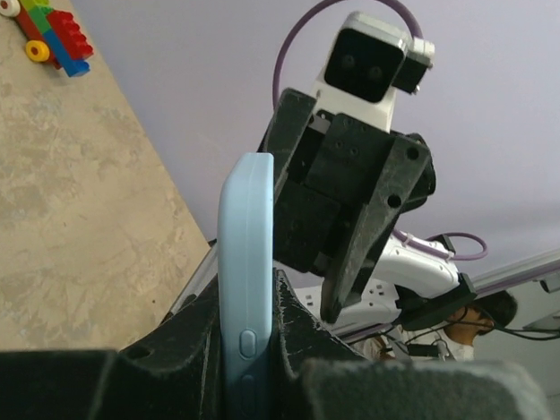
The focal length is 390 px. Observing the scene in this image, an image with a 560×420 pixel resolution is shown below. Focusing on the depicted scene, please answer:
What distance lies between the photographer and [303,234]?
0.788 ft

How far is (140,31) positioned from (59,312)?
0.536 m

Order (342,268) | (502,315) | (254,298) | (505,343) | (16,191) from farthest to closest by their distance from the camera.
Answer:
(505,343)
(502,315)
(16,191)
(342,268)
(254,298)

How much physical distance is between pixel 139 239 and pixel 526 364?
3.018m

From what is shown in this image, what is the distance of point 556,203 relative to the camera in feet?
2.413

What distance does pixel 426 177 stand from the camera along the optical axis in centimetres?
31.1

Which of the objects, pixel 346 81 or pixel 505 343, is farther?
pixel 505 343

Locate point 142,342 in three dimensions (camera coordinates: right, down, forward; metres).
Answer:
(-0.028, 0.027, 0.078)

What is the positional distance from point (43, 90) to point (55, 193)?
0.538 ft

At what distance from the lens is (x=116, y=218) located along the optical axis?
1.863 feet

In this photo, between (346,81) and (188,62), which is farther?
(188,62)

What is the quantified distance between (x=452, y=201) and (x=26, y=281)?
70.6 centimetres

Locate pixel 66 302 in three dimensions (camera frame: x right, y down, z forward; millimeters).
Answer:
(-242, 105, 429)

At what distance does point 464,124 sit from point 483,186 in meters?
0.128

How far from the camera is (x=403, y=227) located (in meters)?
0.779

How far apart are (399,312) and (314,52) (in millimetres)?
468

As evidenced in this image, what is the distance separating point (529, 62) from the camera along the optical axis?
665mm

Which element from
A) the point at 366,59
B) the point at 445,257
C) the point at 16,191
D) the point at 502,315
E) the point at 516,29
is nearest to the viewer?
the point at 366,59

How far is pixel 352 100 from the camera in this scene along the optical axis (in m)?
0.249

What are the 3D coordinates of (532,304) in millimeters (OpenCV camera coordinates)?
(1108, 417, 1688)

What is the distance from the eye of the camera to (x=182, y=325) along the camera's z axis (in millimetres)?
89

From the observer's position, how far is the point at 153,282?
0.591 m

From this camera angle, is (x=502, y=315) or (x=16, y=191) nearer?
(x=16, y=191)
